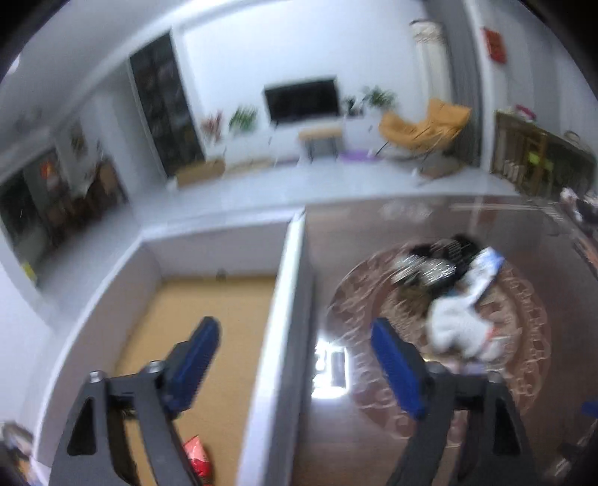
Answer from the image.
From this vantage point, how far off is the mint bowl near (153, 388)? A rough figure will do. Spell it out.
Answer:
not in frame
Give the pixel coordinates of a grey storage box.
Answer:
(288, 299)
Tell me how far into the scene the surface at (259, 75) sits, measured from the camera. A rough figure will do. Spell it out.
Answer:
two hundred twenty-two centimetres
